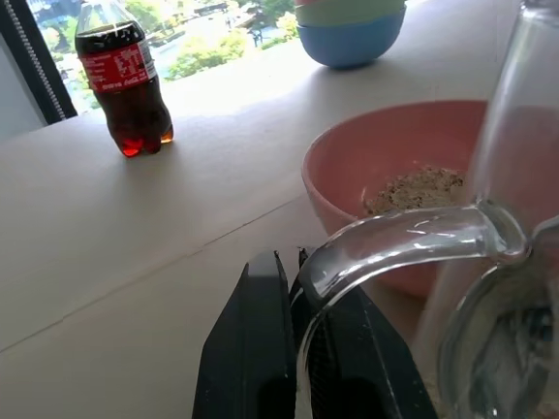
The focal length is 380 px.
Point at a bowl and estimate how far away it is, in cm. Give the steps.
Location: (347, 46)
Endpoints: (305, 50), (399, 34)
Size in pixels = sqrt((399 - 305)^2 + (50 - 34)^2) = 95 px
Physical size ≈ 11.0 cm
Distance = focal length * physical size / size in pixels = 380 * 11.0 / 95 = 44.0 cm
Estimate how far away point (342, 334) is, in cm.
6.6
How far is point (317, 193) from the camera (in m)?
0.177
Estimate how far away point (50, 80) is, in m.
0.645
